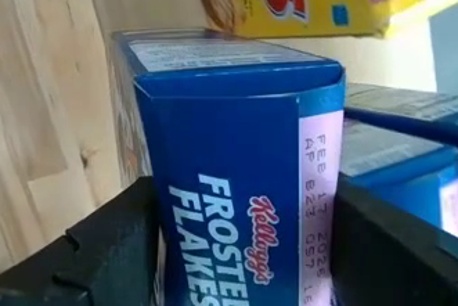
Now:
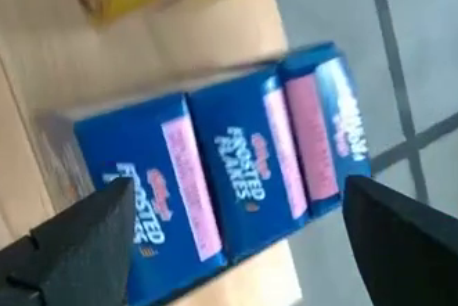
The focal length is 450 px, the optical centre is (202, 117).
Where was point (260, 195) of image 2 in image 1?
hidden
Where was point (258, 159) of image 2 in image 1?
hidden
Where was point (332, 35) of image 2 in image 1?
hidden
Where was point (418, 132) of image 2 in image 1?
out of view
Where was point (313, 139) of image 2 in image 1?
out of view
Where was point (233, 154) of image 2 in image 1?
hidden
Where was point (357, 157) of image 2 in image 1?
out of view
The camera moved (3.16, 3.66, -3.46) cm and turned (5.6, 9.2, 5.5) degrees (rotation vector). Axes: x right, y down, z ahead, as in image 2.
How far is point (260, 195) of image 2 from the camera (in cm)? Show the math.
Same point in image 1: hidden, so can't triangulate
Depth by eye ≈ 18.3 cm
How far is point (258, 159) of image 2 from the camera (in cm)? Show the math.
Same point in image 1: hidden, so can't triangulate
Depth by eye ≈ 18.1 cm
